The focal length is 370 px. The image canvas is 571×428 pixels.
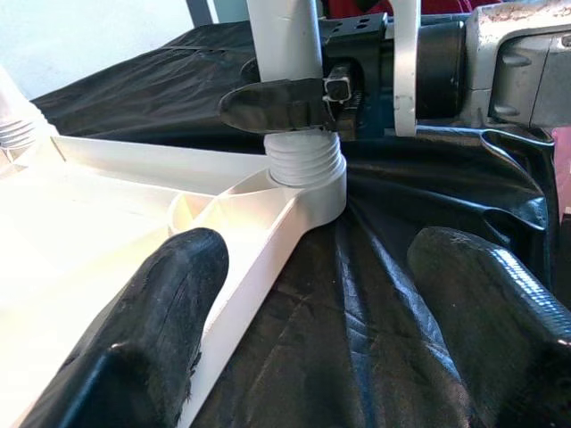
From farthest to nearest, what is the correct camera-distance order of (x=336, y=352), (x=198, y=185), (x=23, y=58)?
(x=23, y=58) > (x=198, y=185) > (x=336, y=352)

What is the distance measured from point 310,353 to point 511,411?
0.11m

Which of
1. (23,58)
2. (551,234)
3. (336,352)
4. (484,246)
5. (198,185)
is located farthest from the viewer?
(23,58)

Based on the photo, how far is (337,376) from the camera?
156 mm

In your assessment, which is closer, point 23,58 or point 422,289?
point 422,289

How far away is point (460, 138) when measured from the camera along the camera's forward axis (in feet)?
0.82

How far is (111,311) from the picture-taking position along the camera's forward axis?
0.205 feet

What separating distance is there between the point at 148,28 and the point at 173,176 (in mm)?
650

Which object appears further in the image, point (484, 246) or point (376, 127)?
point (376, 127)

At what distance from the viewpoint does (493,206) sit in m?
0.22

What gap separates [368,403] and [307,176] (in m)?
0.12

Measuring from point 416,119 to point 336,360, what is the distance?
11.6cm

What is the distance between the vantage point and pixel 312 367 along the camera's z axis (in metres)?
0.16

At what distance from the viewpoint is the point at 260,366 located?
0.550ft

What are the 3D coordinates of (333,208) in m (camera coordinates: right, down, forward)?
(0.028, -0.004, 0.229)

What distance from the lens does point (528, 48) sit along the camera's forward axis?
14.2cm

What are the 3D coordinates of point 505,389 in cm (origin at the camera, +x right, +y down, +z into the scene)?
(3.8, 3.1, 6.3)

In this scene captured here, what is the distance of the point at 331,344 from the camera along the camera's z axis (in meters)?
0.17

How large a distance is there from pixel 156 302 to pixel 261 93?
0.428ft

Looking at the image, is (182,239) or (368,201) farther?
(368,201)

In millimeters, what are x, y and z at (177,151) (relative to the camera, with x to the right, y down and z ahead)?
(-88, -49, 283)

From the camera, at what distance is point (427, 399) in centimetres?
14.5

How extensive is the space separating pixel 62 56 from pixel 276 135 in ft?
2.10
